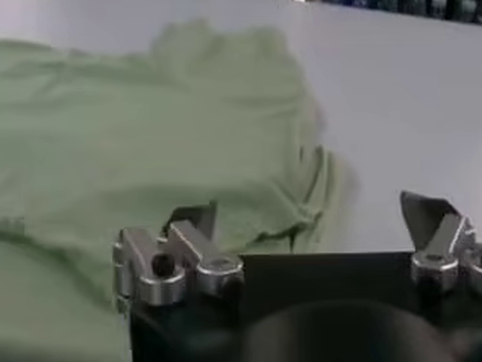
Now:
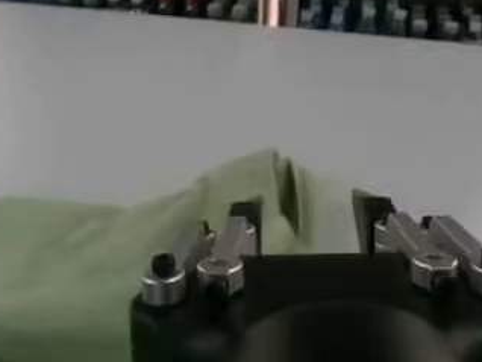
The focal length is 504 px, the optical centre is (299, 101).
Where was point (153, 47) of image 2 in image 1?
[213, 15]
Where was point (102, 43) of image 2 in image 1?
[170, 9]
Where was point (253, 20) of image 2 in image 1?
out of view
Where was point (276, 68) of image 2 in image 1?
[315, 38]
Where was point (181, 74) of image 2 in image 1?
[238, 39]
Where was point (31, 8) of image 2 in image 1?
out of view
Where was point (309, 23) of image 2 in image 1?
out of view
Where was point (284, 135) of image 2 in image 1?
[323, 91]
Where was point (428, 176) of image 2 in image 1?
[434, 128]
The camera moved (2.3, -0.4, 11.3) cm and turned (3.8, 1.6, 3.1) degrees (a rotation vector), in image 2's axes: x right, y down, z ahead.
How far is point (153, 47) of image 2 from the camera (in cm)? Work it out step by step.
Match in image 1: (213, 15)
Lens distortion: small
With the camera's turn undone = (213, 15) rotated by (-3.8, -1.6, -3.1) degrees = (196, 54)
Disparity in x = 196 - 153 = 43 px
Pixels from centre = 196 - 299 = -103 px
Depth = (focal length × move right - pixels from centre × move ahead) / disparity = (504 × 2.3 - (-103) × 11.3) / 43 = (1159.2 - (-1163.9)) / 43 = 2323.1 / 43 = 54.0 cm
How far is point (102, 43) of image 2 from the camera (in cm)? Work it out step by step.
Match in image 1: (170, 9)
Lens distortion: small
With the camera's turn undone = (170, 9) rotated by (-3.8, -1.6, -3.1) degrees = (152, 50)
Disparity in x = 152 - 102 = 50 px
Pixels from centre = 152 - 299 = -147 px
Depth = (focal length × move right - pixels from centre × move ahead) / disparity = (504 × 2.3 - (-147) × 11.3) / 50 = (1159.2 - (-1661.1)) / 50 = 2820.3 / 50 = 56.4 cm
